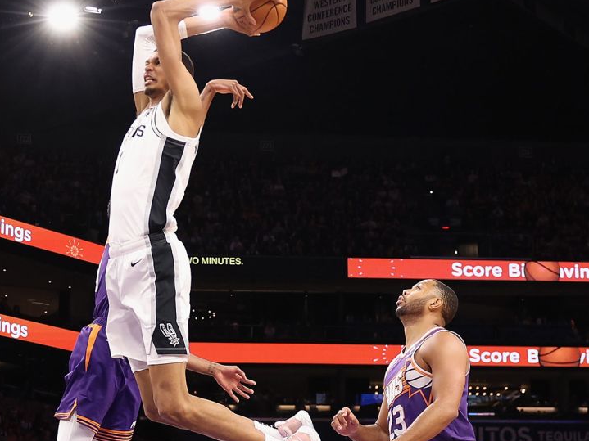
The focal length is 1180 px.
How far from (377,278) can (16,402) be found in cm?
1076

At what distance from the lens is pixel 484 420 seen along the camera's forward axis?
33.3 metres

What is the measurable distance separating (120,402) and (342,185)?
3097cm

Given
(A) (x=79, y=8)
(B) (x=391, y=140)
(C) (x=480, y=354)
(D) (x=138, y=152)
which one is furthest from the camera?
(B) (x=391, y=140)

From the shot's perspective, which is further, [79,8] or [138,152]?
[79,8]

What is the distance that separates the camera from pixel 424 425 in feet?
20.0

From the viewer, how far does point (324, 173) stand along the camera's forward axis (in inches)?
1492

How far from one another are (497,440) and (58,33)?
16237mm

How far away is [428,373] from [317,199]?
3049 cm

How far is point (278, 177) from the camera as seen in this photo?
3734cm

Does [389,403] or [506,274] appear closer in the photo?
[389,403]

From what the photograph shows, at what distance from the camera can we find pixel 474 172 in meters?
39.1

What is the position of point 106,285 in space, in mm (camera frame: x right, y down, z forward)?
(-962, 329, 5988)

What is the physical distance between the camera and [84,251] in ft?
102

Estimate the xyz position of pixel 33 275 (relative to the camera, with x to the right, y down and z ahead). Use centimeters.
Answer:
(-794, 166, 3564)

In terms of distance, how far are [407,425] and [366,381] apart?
1228 inches

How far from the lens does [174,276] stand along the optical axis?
577 cm

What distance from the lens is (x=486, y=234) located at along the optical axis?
34774 millimetres

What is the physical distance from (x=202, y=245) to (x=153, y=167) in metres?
28.1

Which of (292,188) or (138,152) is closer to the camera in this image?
(138,152)

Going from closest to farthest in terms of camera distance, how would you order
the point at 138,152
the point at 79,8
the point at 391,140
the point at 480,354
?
1. the point at 138,152
2. the point at 79,8
3. the point at 480,354
4. the point at 391,140

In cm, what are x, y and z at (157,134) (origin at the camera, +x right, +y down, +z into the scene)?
(-69, -43, 595)

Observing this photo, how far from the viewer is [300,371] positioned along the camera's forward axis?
123ft
